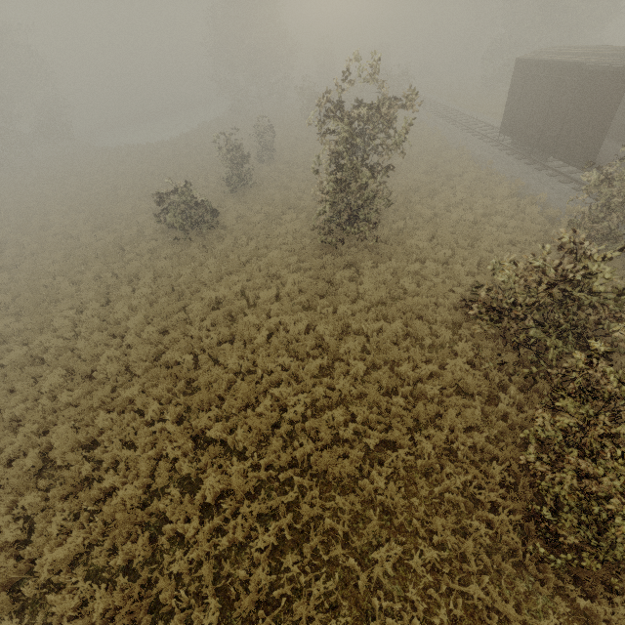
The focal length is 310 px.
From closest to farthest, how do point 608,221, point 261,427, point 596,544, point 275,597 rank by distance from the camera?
point 596,544, point 275,597, point 261,427, point 608,221

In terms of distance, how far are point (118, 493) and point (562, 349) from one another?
1059cm

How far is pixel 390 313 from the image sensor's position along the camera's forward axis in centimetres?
1053

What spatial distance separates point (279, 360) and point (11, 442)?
7.83 metres

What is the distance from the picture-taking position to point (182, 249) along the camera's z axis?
661 inches

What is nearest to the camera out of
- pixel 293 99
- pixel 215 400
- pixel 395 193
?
pixel 215 400

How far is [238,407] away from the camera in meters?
9.09

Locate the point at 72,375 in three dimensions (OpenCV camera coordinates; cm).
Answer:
(-841, 221, 1096)

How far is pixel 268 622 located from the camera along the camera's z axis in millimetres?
5488

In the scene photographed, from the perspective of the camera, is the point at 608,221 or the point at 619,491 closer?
the point at 619,491

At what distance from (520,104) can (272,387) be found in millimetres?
20329

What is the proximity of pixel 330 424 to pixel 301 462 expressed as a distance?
45.2 inches

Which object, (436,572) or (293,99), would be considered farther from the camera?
(293,99)

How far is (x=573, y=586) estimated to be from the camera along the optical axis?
207 inches

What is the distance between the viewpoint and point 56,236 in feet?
65.8

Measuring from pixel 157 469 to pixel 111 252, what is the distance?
13446mm

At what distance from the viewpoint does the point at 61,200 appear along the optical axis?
26547mm

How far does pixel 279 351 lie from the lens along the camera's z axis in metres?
10.1

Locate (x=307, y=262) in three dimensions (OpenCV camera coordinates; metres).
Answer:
(-0.24, -2.26, 14.07)

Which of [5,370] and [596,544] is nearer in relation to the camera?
[596,544]

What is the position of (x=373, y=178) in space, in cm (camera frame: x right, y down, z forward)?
(256, -563, 1310)

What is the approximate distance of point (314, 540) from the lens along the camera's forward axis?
6098 millimetres
